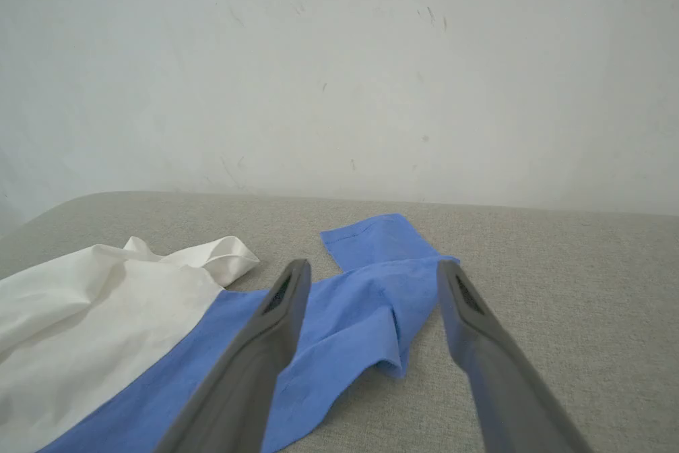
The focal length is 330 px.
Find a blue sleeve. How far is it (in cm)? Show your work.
Position in the image: (371, 237)
Edge pixels: (327, 249), (419, 233)
Span in the image = sqrt((419 - 327)^2 + (249 - 233)^2) = 93 px
Actual span: about 10.1 cm
Distance from the camera = focal length * actual span / span in the image = 330 * 10.1 / 93 = 35.8 cm
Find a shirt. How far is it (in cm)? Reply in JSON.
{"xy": [100, 323], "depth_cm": 25.1}
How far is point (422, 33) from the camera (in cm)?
43.2
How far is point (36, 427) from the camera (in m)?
0.199
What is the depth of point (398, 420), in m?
0.207
